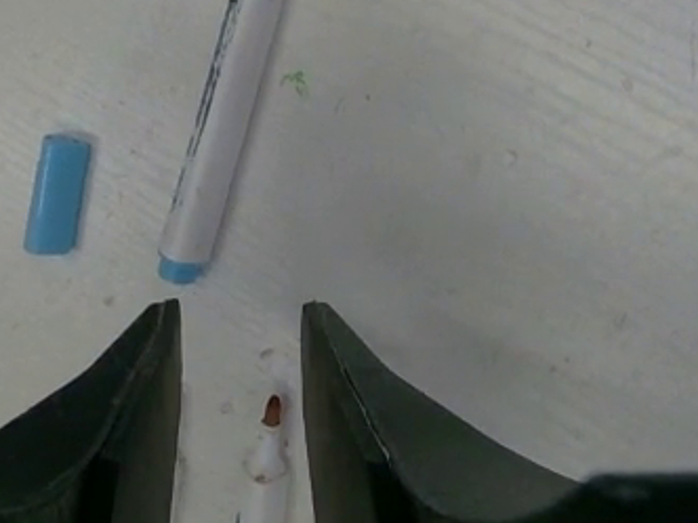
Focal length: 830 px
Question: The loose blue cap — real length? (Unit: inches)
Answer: 1.3 inches

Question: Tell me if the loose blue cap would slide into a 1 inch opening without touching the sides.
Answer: Yes

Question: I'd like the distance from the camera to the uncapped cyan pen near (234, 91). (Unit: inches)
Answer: 8.1 inches

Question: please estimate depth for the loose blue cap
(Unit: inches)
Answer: 8.5 inches

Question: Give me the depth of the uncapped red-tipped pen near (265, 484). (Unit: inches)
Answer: 8.2 inches

